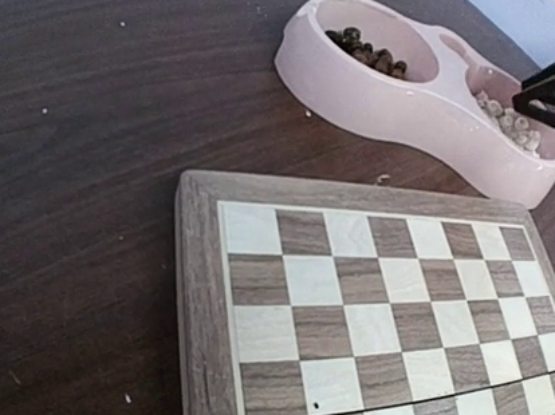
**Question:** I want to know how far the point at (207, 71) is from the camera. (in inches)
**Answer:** 13.8 in.

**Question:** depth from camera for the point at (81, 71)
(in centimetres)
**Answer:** 31.0 cm.

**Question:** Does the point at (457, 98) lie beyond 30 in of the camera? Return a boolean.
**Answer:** False

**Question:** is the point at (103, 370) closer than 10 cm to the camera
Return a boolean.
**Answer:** False

